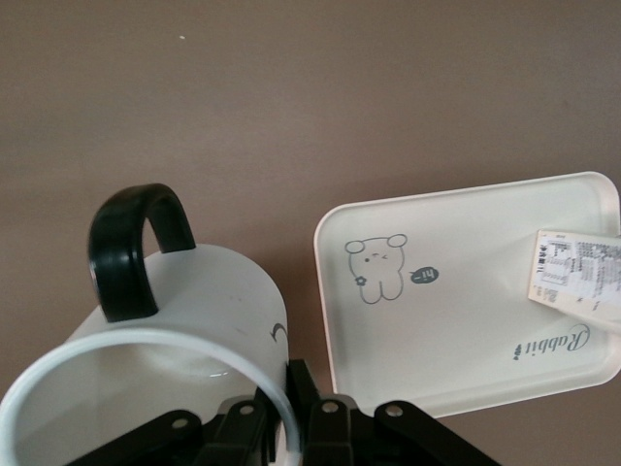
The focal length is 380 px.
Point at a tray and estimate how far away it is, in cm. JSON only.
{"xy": [434, 327], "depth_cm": 36.8}
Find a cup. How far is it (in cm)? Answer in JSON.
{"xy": [186, 332], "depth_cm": 11.3}
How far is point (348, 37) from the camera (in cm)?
33.5
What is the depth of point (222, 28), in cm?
32.3
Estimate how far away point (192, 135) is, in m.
0.328
